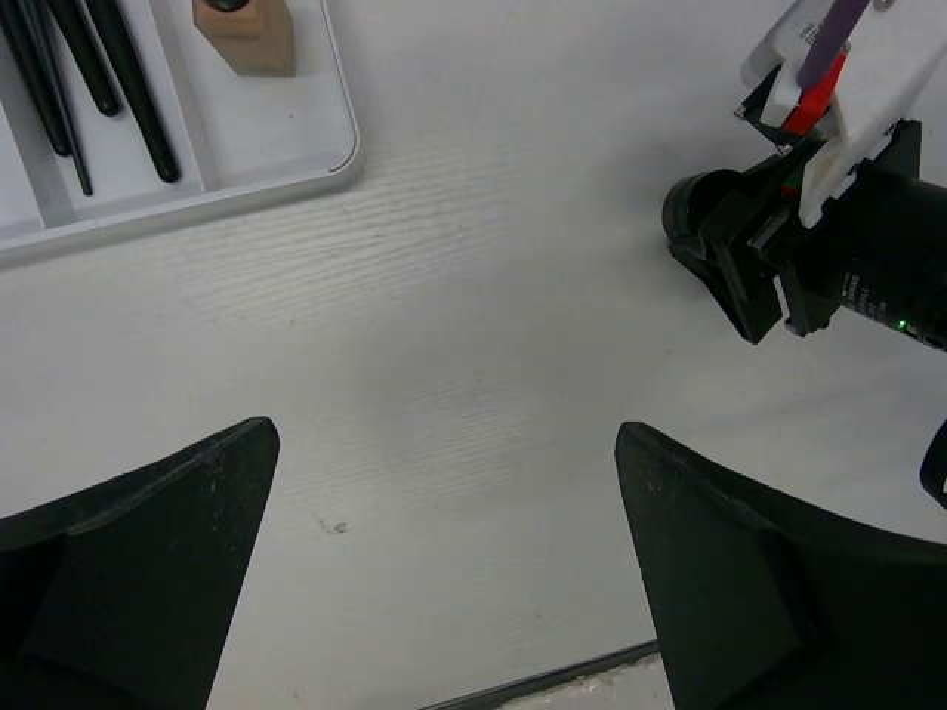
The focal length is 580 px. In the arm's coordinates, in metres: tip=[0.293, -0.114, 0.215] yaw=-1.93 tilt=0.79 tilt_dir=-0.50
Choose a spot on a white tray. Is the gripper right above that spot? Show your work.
White tray: pixel (258, 141)
Going straight down, the gripper lands at: (412, 358)
Gap right in the picture: about -0.085 m
Gap up in the picture: about 0.121 m
Picture right, in the arm's axes = (cos(yaw), sin(yaw)) = (cos(-1.93), sin(-1.93)) = (-0.352, -0.936)
Picture up, in the arm's axes = (-sin(yaw), cos(yaw)) = (0.936, -0.352)
Move = gap right * picture right + gap up * picture up = -0.085 * (-0.352, -0.936) + 0.121 * (0.936, -0.352) = (0.143, 0.037) m
New position = tip + move = (0.293, -0.114) + (0.143, 0.037) = (0.436, -0.077) m
Length of the move = sqrt(0.143^2 + 0.037^2) = 0.148 m
Lined up (within 0.02 m)? 0.148 >= 0.02, so no
